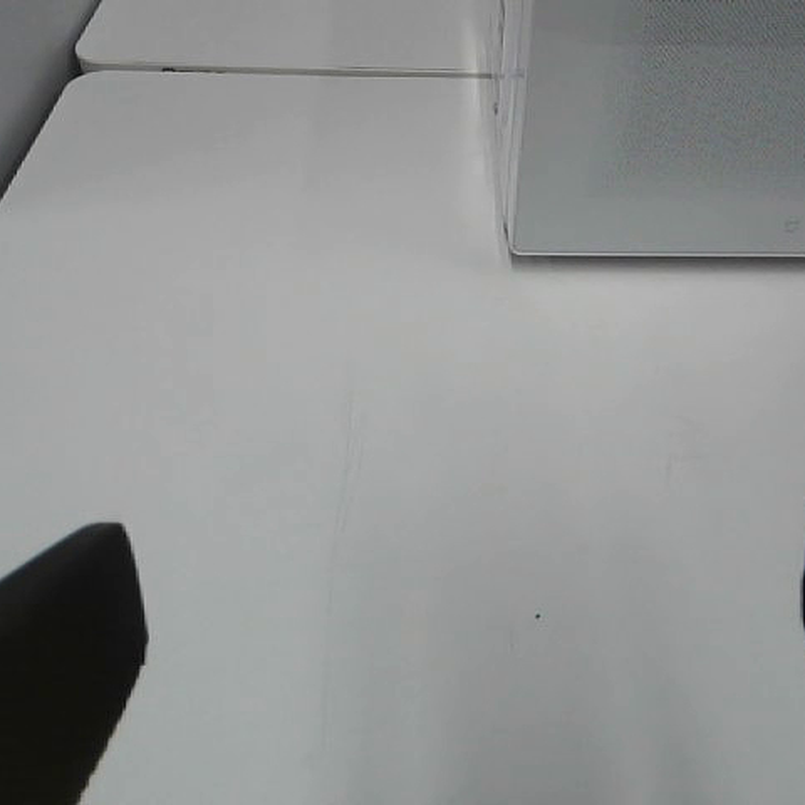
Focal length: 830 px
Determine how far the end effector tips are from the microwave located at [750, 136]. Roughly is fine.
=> 33cm
